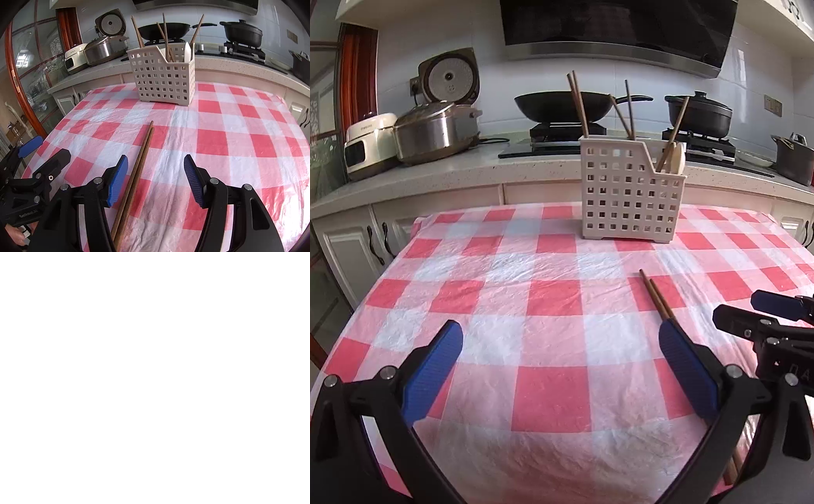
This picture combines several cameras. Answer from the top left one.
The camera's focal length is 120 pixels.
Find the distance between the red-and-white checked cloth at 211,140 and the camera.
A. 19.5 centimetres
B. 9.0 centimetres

A

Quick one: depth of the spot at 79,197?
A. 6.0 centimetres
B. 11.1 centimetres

A

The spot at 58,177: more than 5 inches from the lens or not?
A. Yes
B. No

A

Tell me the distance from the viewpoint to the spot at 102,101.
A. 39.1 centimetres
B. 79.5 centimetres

A

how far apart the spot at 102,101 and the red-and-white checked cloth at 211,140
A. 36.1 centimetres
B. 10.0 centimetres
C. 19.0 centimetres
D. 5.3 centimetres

A

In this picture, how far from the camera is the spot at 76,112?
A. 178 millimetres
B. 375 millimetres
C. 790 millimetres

B

